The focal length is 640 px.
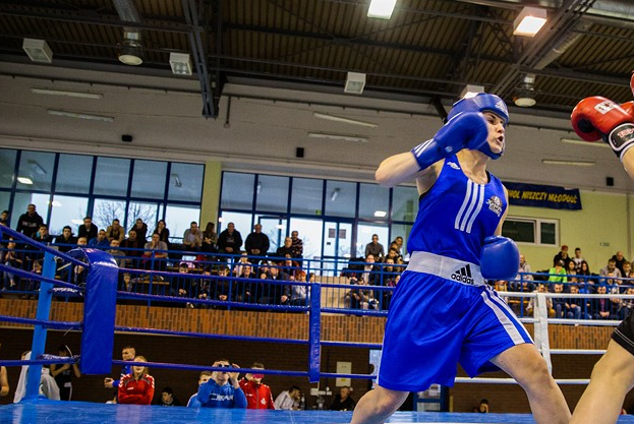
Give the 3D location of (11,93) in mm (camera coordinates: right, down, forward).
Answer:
(-6213, -2438, 14094)

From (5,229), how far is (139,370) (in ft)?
11.0

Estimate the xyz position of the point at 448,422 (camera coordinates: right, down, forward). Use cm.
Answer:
(95, 153, 451)

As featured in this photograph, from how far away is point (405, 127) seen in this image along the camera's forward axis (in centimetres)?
1426

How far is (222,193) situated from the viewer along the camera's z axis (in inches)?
567

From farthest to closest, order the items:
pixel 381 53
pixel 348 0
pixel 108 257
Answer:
pixel 381 53, pixel 348 0, pixel 108 257

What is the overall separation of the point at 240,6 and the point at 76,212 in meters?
5.96

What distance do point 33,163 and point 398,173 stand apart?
1373cm

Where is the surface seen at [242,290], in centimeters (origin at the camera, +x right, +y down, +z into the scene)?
(-119, 128, 1061)

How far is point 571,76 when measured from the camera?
11265 mm

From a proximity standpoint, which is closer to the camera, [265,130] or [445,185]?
[445,185]

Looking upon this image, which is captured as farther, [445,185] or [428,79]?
[428,79]

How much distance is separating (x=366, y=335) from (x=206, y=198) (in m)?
5.35

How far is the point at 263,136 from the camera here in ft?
46.3

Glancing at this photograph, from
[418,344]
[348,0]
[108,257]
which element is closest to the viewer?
[418,344]

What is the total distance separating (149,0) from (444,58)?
5.51 metres

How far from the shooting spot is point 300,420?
14.3 feet

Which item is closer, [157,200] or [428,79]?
[428,79]

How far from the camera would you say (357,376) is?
5.12 m

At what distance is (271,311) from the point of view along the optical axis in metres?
10.3

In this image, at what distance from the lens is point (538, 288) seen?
1095 centimetres

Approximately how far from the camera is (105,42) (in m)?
13.2

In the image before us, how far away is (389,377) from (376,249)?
1003 cm
